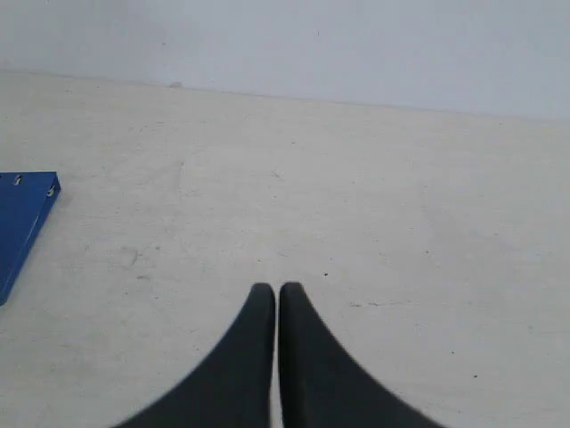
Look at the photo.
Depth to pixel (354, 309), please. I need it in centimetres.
About 34.3 centimetres from the camera.
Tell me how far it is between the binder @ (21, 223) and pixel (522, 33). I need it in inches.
They're about 24.6 inches apart.
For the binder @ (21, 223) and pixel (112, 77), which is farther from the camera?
Pixel (112, 77) is further.
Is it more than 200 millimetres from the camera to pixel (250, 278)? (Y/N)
Y
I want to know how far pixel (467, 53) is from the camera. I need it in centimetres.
Around 60.7 centimetres.
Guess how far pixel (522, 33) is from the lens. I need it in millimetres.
It's roughly 584 millimetres from the lens.
